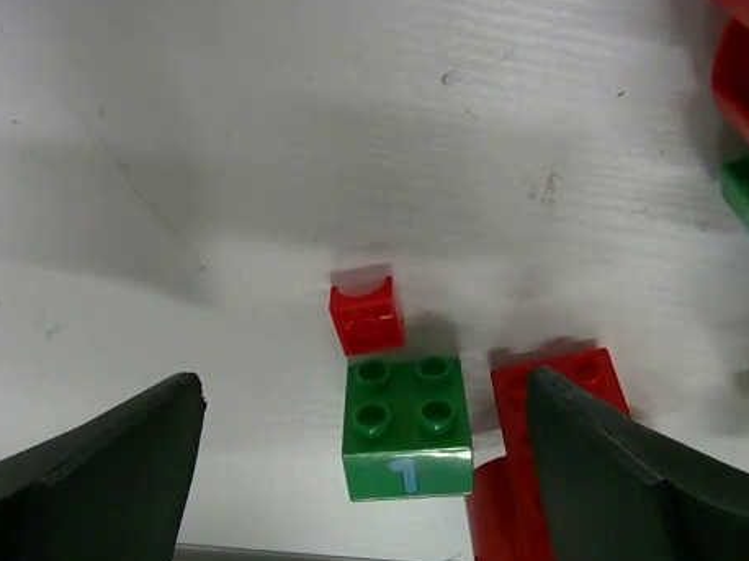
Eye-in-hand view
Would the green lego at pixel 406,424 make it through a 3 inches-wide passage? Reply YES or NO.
YES
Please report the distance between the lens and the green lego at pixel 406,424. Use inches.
6.3 inches
